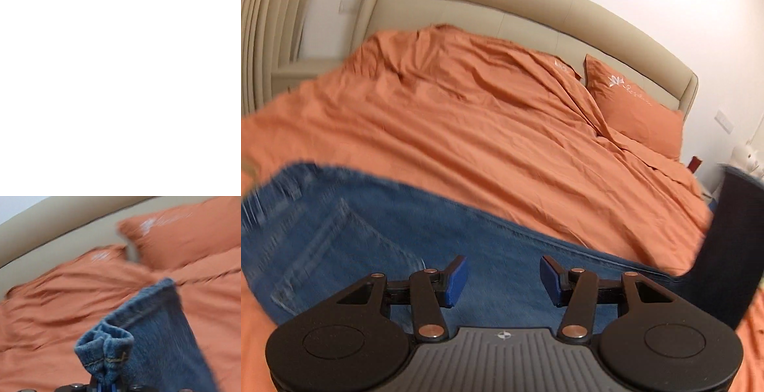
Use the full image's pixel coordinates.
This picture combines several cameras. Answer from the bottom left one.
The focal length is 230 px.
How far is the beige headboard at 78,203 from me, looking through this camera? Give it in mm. 1156
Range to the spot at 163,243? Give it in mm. 989
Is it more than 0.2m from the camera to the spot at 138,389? no
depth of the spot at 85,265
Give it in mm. 966
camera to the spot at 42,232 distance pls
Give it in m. 1.188
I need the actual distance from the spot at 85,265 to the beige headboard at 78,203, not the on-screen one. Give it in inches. 16.7
